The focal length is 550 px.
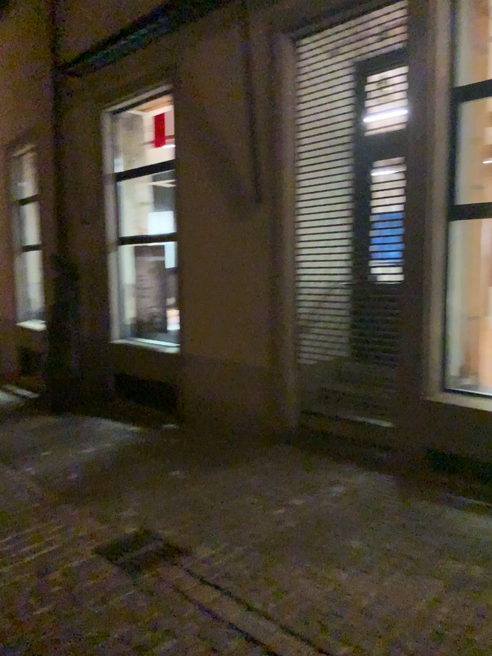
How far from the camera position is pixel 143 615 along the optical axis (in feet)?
8.87

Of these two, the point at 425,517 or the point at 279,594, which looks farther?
the point at 425,517

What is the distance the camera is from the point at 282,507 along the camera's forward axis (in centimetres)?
382

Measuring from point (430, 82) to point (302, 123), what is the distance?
1.12 meters

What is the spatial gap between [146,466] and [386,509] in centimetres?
215

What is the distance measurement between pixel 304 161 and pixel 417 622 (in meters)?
3.66

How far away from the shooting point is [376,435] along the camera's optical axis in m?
4.62

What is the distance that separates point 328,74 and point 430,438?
122 inches

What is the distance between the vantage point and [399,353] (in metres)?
4.36

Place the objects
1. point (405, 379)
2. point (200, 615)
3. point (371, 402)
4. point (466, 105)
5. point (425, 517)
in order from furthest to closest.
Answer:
point (371, 402)
point (405, 379)
point (466, 105)
point (425, 517)
point (200, 615)

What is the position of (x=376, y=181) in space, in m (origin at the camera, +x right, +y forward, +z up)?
(1.09, 4.51, 1.15)

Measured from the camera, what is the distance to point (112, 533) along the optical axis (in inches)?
143

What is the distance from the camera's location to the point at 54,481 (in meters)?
4.55

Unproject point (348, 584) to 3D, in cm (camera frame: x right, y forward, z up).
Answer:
(54, 285, -137)

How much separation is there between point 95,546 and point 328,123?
370 cm

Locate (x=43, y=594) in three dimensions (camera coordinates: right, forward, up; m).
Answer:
(-1.09, 2.95, -1.48)

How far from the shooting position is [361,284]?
15.1ft

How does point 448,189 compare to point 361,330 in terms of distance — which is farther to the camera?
point 361,330

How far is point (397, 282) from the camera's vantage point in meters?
4.44

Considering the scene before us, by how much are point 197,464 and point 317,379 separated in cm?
131

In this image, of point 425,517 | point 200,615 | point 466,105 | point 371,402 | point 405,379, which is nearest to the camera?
point 200,615

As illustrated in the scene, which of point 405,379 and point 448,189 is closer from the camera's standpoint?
point 448,189

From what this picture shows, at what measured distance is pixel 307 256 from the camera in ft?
16.1
